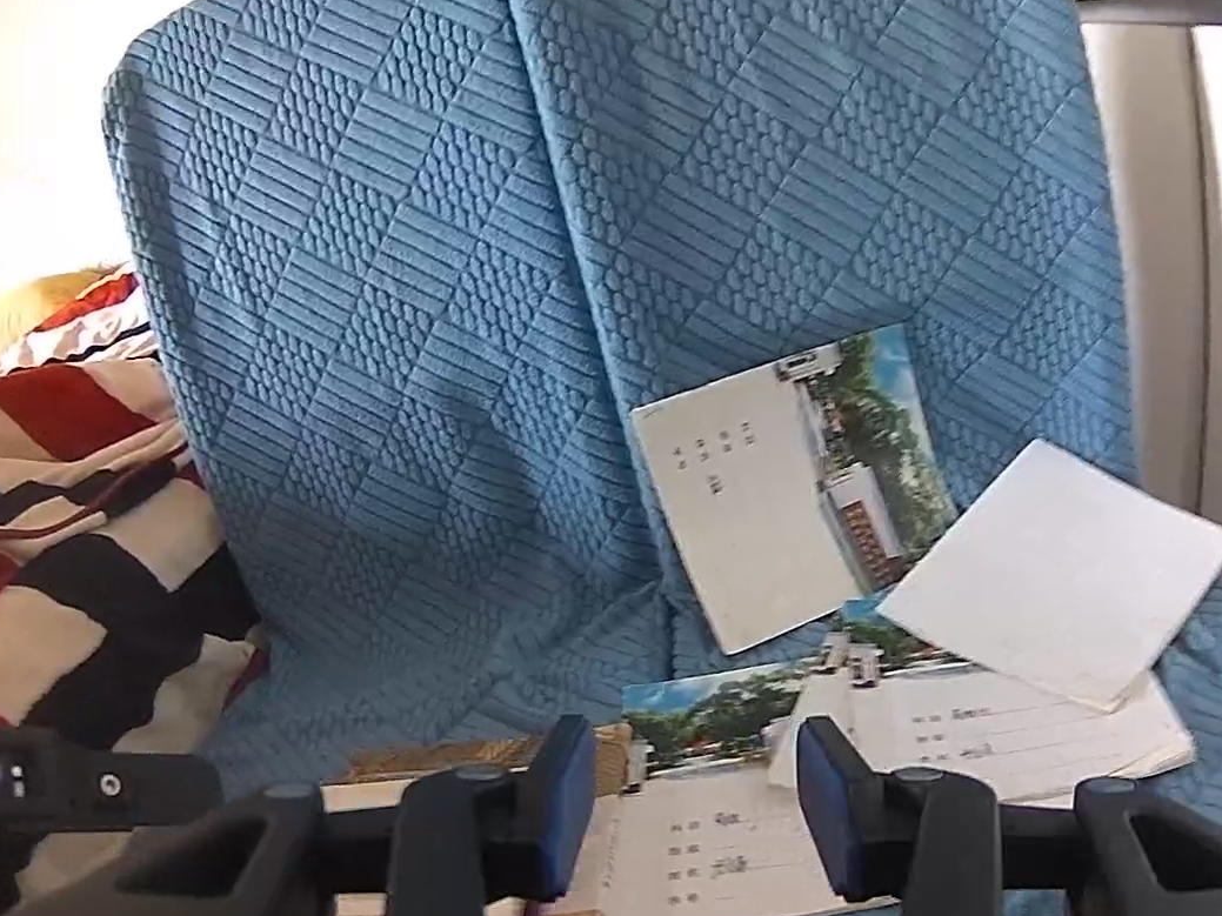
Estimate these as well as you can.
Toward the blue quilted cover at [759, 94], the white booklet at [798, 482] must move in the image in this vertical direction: up.
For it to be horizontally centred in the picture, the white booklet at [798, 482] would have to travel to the left.
